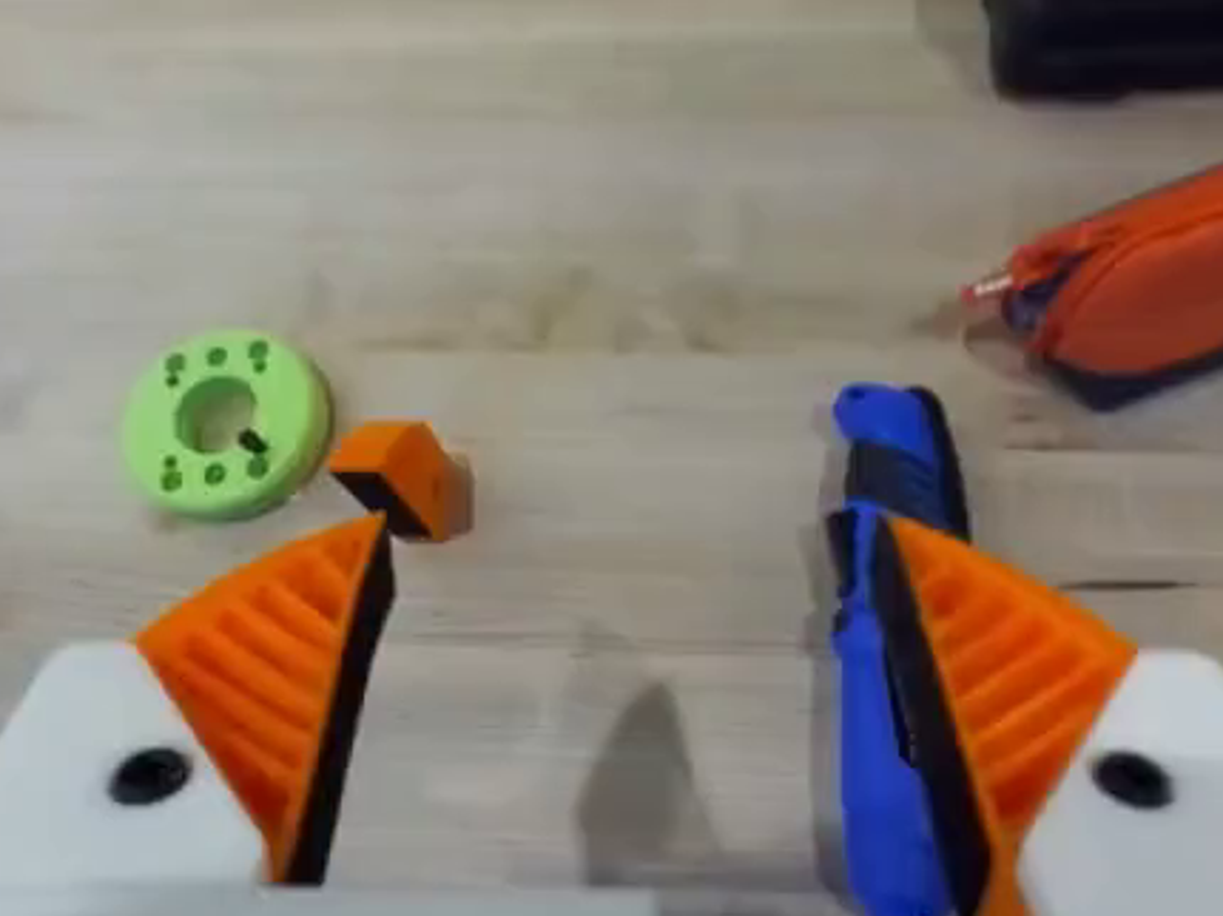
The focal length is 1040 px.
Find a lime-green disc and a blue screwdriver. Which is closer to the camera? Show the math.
Lime-green disc: at (226, 422), depth ≈ 47.5 cm
Blue screwdriver: at (888, 419), depth ≈ 41.4 cm
Depths: 41.4 < 47.5
Closer: blue screwdriver
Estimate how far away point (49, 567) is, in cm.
46.0
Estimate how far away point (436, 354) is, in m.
0.481
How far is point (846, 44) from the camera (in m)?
0.523
